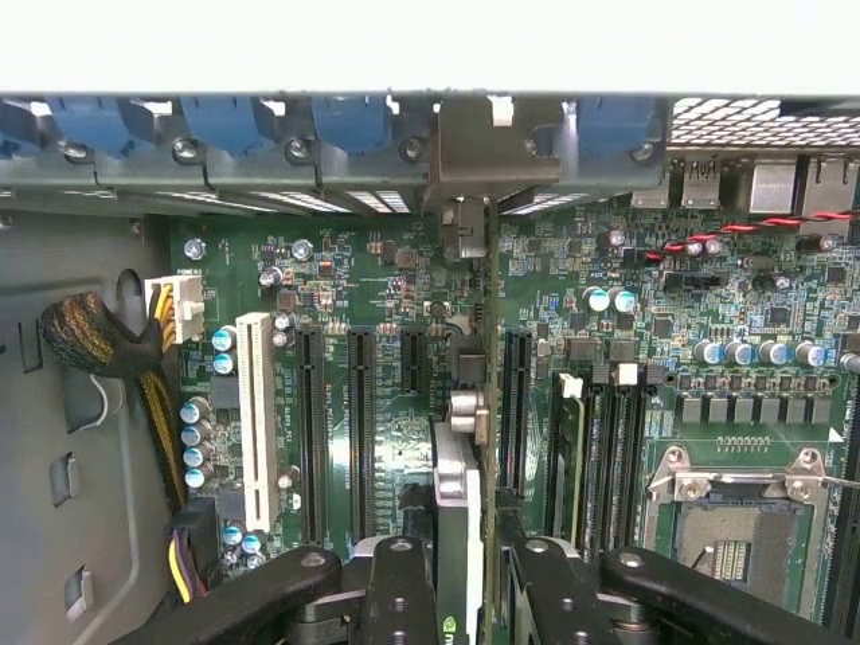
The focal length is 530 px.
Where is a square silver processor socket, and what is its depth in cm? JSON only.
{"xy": [746, 518], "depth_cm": 22.1}
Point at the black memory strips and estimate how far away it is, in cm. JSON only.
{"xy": [597, 444], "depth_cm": 21.6}
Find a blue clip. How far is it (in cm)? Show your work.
Location: (351, 124)
Edge pixels: (315, 124), (391, 124)
Apparent size = 391 - 315 = 76 px
Actual size: about 1.2 cm
Depth = focal length * actual size / apparent size = 530 * 1.2 / 76 = 8.4 cm
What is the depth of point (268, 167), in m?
0.10
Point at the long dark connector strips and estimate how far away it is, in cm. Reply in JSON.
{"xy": [359, 410], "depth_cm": 21.5}
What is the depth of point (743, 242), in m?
0.20
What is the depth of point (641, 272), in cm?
20.7
